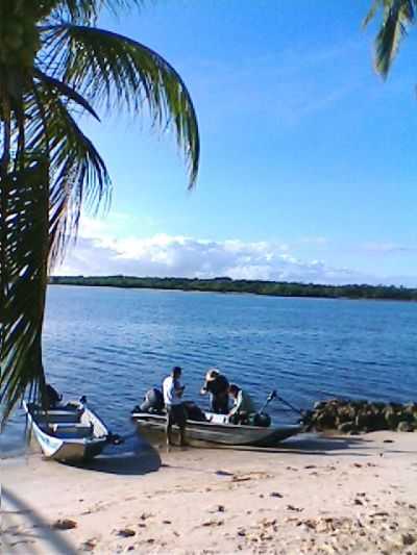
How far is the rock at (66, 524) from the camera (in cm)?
817.2
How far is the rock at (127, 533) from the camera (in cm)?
751.0
